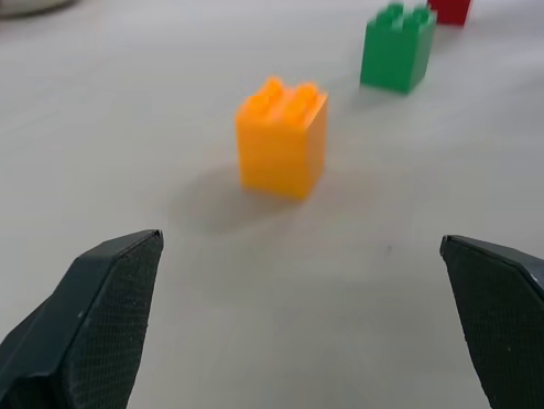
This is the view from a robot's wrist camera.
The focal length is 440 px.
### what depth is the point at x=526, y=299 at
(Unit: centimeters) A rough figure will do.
Depth: 7 cm.

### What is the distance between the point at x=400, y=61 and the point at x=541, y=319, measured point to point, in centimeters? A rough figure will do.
Roughly 23 cm in a straight line.

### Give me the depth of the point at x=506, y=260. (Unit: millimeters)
The depth is 78 mm.

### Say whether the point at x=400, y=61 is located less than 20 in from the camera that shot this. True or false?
True

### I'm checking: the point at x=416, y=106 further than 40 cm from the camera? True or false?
False

